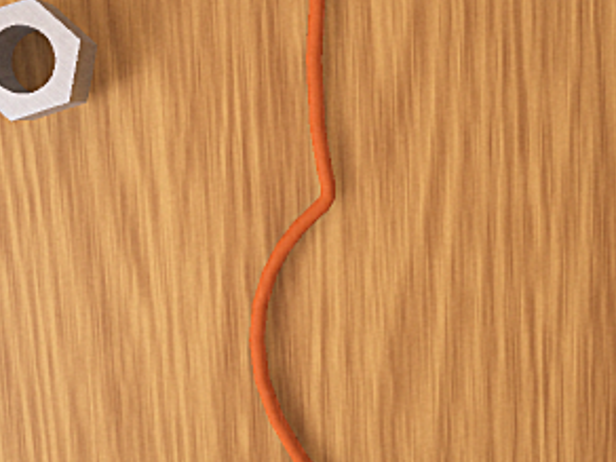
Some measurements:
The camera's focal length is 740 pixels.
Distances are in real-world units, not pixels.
distance the spot at pixel <142, 294> and the spot at pixel <325, 285>
Answer:
6.0 centimetres.
Where along the depth axis is the spot at pixel <467, 87>, counting from the camera?
Answer:
23.2 centimetres.
Give the 3D distance separating the spot at pixel <467, 87> and the spot at pixel <347, 306>.
Answer:
8.1 centimetres.
Can you estimate how far the spot at pixel <574, 233> is from the spot at pixel <467, 391>?
Answer:
6.3 centimetres.
